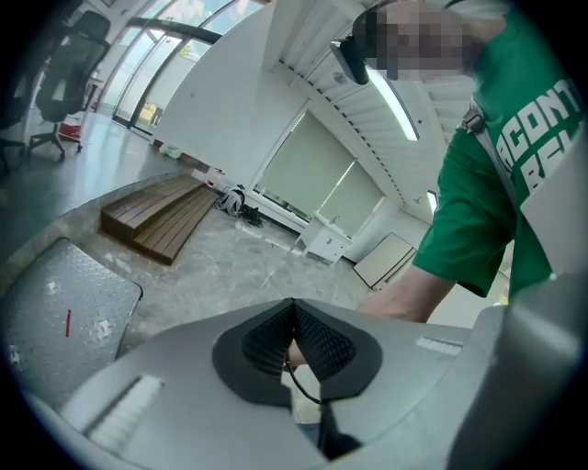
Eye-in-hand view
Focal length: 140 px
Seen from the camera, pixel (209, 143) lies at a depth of 2.11 m.
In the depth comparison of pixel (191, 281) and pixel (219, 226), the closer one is pixel (191, 281).
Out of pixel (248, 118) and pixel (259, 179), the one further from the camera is pixel (259, 179).
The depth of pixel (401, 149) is 2.04 m.
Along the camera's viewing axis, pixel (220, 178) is 2.37 m out.
